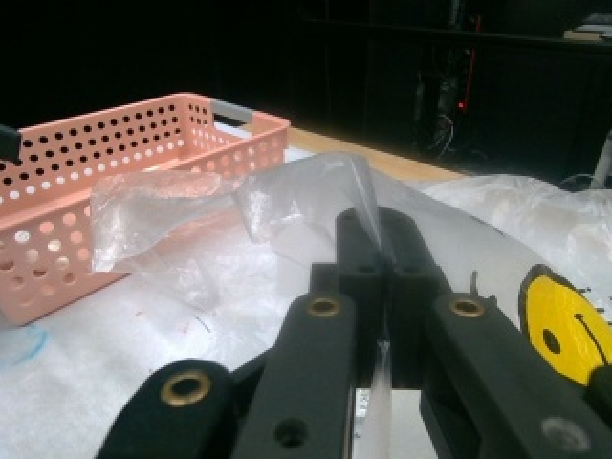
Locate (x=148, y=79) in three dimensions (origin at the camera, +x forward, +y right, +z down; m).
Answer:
(1.215, -0.446, -0.427)

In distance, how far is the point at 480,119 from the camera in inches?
69.40

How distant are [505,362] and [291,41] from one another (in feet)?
5.120

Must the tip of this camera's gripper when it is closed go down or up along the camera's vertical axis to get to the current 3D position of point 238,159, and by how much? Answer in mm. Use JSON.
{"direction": "up", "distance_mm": 72}

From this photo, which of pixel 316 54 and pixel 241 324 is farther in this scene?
pixel 316 54

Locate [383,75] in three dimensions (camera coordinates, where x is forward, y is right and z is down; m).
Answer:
(1.679, 0.318, -0.629)

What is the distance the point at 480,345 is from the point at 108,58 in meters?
1.257

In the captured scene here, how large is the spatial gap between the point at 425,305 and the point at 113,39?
125.4 centimetres

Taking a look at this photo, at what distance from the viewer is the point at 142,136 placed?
0.530 m

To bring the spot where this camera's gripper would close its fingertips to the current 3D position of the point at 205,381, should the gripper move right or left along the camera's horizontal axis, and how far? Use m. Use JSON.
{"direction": "left", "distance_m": 0.031}

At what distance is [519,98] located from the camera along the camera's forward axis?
5.194ft

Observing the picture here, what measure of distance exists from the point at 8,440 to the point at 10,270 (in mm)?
110

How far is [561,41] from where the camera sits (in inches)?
34.08

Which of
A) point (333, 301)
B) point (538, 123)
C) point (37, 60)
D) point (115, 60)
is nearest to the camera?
point (333, 301)

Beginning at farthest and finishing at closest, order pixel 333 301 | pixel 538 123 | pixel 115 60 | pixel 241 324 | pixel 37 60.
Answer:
1. pixel 538 123
2. pixel 115 60
3. pixel 37 60
4. pixel 241 324
5. pixel 333 301

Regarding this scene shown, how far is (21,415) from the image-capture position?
9.92 inches

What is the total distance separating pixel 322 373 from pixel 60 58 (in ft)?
3.907

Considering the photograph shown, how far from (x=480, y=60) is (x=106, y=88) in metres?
1.402

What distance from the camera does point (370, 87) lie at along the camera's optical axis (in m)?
1.680

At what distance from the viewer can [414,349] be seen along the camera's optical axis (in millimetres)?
79

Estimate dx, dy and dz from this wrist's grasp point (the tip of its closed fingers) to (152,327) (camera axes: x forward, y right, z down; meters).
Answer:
(0.195, -0.127, 0.064)

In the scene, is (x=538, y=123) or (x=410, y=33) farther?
(x=538, y=123)

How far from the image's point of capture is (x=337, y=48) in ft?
5.018

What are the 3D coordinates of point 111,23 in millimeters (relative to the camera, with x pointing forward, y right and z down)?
(1092, -491, -524)

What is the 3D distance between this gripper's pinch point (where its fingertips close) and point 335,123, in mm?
1639

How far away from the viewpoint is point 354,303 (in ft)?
0.237

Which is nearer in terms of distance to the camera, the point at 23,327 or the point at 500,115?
the point at 23,327
